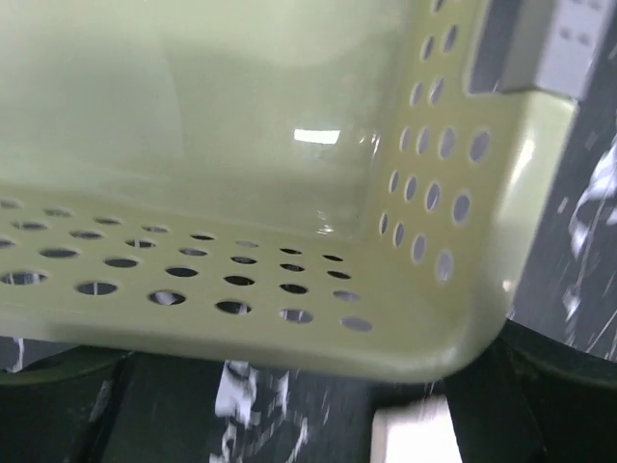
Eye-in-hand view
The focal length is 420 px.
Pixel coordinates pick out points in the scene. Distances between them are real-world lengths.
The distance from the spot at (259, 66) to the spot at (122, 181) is six centimetres.
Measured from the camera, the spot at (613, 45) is sixteen centimetres away.
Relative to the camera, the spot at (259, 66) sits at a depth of fourteen centimetres.
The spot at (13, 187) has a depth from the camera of fourteen centimetres.
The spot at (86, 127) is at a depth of fourteen centimetres.
